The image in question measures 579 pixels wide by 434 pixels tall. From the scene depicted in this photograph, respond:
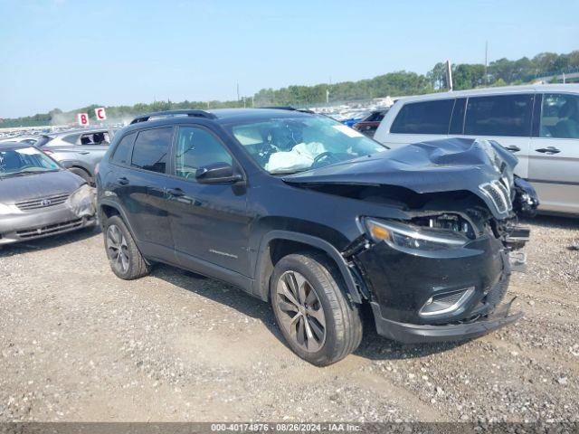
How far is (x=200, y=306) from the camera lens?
15.5 ft

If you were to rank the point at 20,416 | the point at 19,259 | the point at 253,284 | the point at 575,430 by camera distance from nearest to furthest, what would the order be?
1. the point at 575,430
2. the point at 20,416
3. the point at 253,284
4. the point at 19,259

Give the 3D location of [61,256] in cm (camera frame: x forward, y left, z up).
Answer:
(699, 318, -55)

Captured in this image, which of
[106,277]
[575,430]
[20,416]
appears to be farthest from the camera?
[106,277]

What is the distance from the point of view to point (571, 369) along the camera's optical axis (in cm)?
327

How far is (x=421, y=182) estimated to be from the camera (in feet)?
9.78

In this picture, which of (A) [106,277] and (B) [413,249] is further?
(A) [106,277]

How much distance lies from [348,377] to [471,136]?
15.3 ft

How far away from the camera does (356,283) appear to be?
10.4 ft

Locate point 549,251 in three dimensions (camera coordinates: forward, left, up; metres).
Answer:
(5.60, -2.91, -0.39)

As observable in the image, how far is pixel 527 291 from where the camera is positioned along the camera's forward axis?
4.55 meters

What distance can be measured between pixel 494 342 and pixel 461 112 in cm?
421

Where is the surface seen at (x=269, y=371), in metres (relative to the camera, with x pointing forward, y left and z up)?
(3.53, 0.14, -1.09)

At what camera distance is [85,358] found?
12.8 feet

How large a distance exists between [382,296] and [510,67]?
63.9 meters

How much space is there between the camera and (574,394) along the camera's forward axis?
301 centimetres

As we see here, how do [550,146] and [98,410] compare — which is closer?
[98,410]

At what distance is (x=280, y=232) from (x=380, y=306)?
34.2 inches

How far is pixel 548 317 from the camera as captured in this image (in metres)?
3.99

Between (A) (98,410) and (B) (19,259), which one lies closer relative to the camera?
(A) (98,410)

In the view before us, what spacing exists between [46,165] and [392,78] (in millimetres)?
61179

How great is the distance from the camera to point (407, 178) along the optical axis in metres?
3.05

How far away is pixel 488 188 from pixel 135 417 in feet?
8.48
